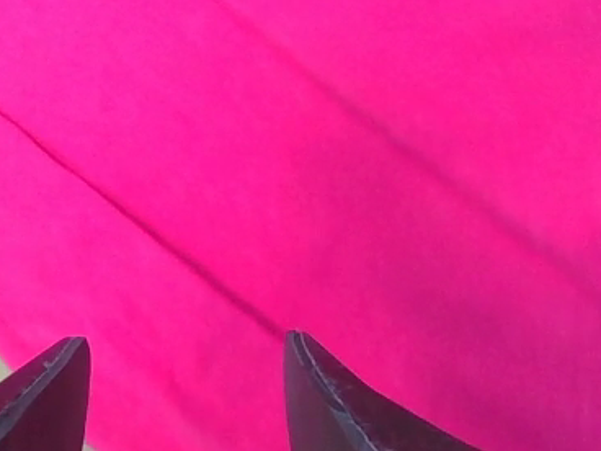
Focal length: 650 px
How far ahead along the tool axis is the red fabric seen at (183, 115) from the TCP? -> 13.0 cm
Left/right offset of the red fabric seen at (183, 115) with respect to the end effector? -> 0.4 cm left
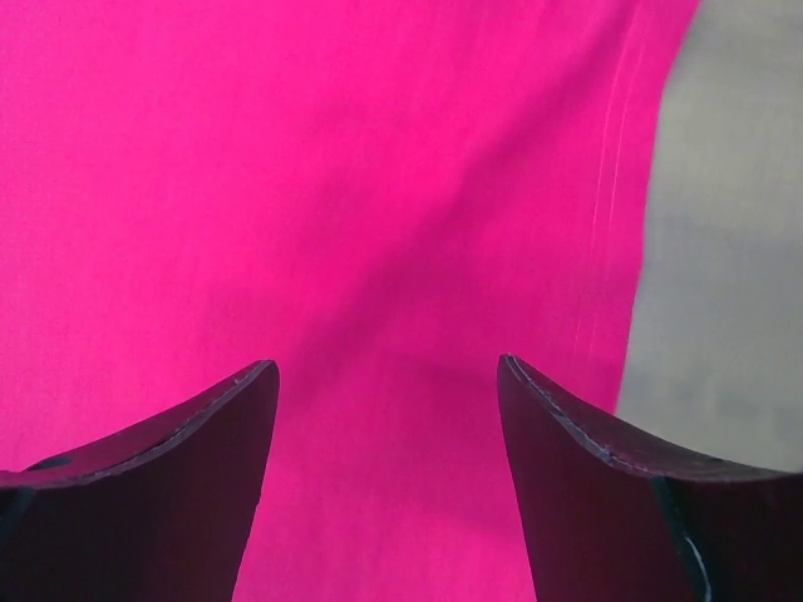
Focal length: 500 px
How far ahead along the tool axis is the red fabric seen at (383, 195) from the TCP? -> 9.6 cm
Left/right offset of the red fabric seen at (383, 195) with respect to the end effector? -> 0.3 cm left
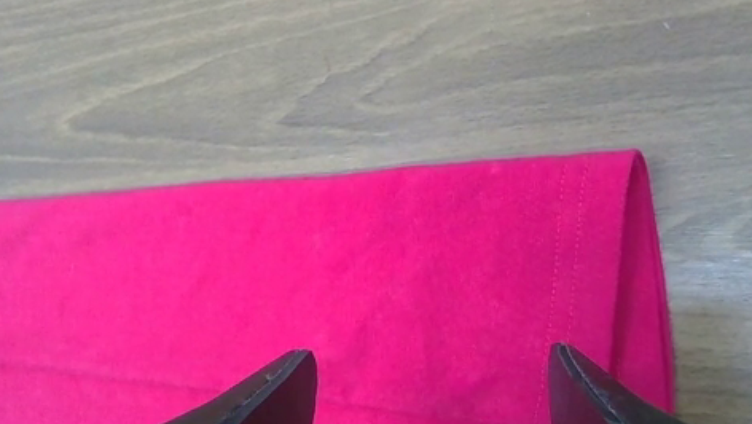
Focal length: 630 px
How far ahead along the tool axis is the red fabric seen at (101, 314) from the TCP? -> 9.4 cm
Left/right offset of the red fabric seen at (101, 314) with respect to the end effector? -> 15.7 cm left
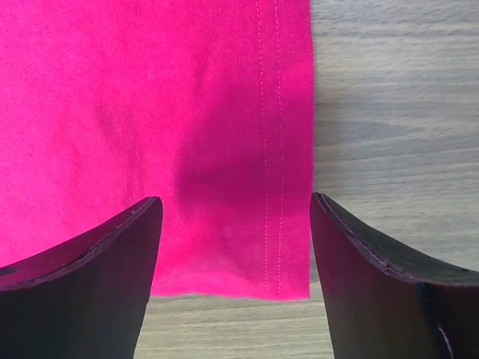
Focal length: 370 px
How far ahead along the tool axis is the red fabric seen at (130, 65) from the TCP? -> 4.2 cm
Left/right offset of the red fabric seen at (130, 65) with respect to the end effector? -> 4.2 cm left
